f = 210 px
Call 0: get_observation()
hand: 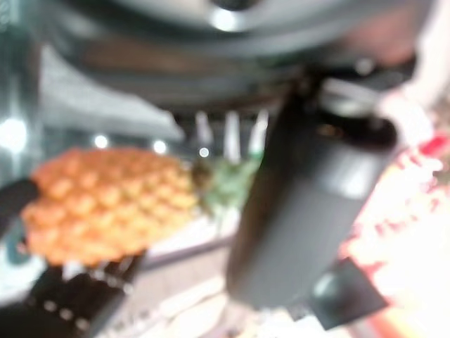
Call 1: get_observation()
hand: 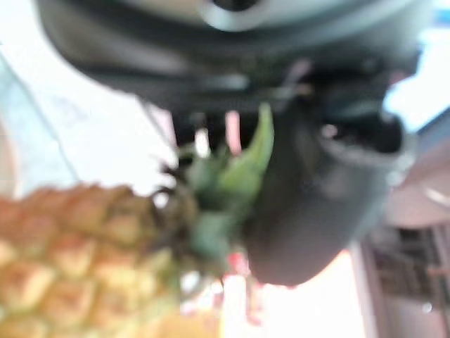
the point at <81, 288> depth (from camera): 67 mm
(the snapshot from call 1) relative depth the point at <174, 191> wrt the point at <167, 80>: 40 mm
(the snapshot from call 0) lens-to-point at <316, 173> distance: 49 mm
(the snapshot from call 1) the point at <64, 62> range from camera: 52 mm
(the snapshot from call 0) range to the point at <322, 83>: 47 mm
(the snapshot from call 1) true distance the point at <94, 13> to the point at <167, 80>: 18 mm
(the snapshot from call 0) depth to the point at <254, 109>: 75 mm
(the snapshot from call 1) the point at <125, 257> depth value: 74 mm
